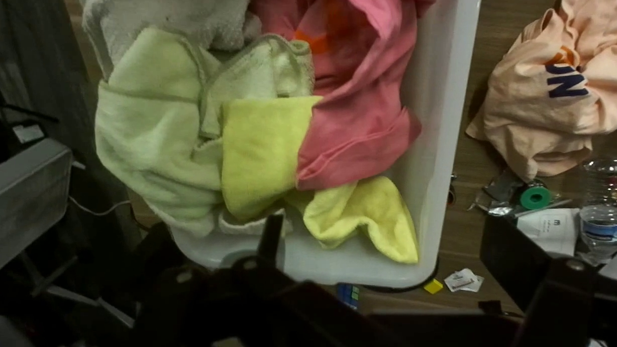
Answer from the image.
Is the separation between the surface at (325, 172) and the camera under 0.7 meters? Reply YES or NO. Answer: YES
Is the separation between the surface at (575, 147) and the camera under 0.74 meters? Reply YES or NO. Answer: YES
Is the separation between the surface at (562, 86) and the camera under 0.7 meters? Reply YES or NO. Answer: YES
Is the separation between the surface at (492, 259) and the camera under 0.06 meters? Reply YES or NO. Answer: NO
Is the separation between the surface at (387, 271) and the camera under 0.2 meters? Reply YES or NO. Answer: NO
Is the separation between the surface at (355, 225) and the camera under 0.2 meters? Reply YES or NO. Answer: NO
